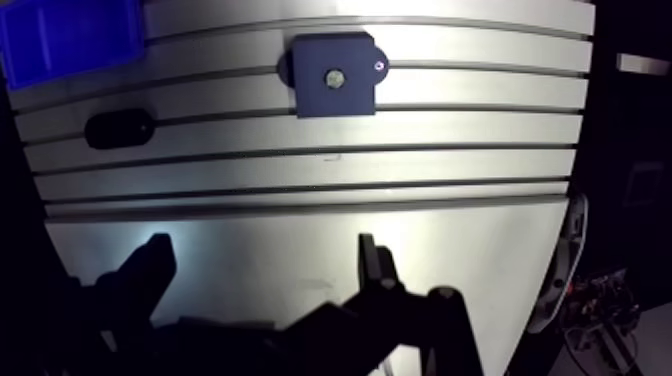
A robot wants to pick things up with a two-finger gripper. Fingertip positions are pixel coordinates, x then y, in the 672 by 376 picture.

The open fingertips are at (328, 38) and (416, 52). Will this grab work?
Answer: No

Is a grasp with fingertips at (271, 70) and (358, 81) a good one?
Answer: No

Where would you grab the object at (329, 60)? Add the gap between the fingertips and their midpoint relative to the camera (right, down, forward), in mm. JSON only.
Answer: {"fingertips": [[288, 74], [380, 71]], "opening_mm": 90, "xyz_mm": [2, -123, 361]}

